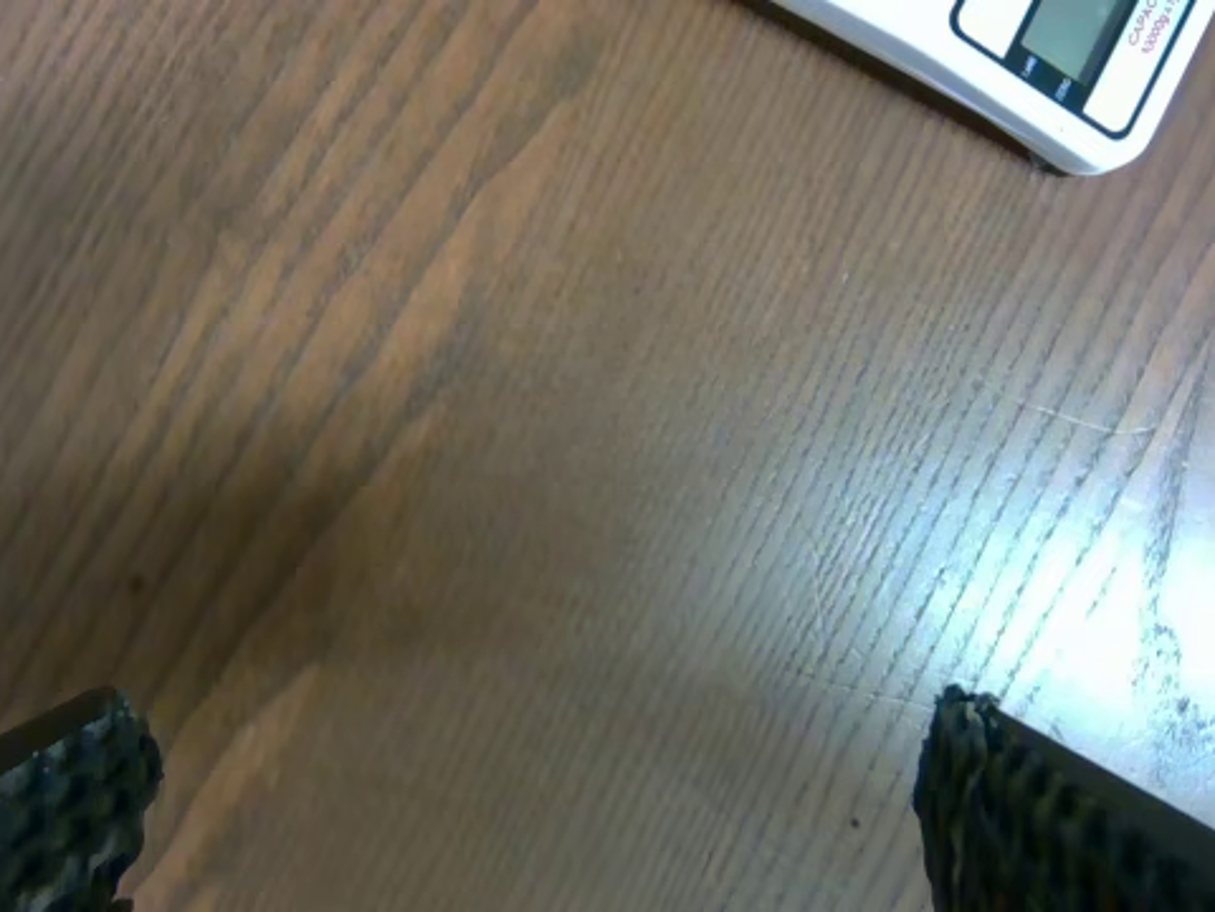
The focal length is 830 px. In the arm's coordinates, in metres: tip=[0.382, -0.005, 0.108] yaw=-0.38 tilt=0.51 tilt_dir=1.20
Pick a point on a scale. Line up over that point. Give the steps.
Scale: at (1064, 67)
Spot straight below the gripper: (541, 612)
Gap right in the image ≈ 0.126 m
Gap up in the image ≈ 0.137 m
Image right, in the arm's axes = (cos(yaw), sin(yaw)) = (cos(-0.38), sin(-0.38)) = (0.929, -0.371)
Image up, in the arm's axes = (-sin(yaw), cos(yaw)) = (0.371, 0.929)
Move = gap right × image right + gap up × image up = 0.126 × (0.929, -0.371) + 0.137 × (0.371, 0.929) = (0.168, 0.081) m
Target = tip + move = (0.382, -0.005) + (0.168, 0.081) = (0.550, 0.076) m
Distance to move = √(0.168² + 0.081²) = 0.187 m
Lined up to begin with (within 0.02 m)? 0.187 ≥ 0.02, so no
